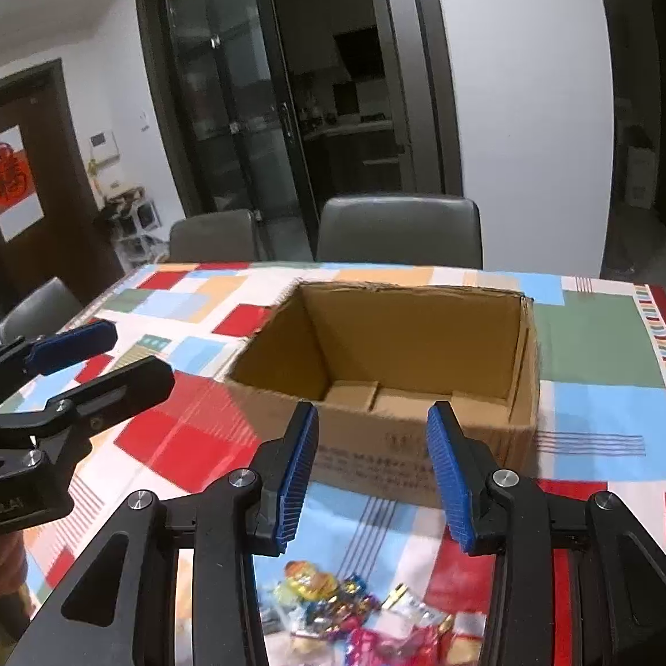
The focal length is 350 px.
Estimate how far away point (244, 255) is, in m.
0.862
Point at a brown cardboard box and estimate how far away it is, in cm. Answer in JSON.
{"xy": [368, 351], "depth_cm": 39.1}
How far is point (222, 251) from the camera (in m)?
0.889
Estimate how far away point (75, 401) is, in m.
0.084
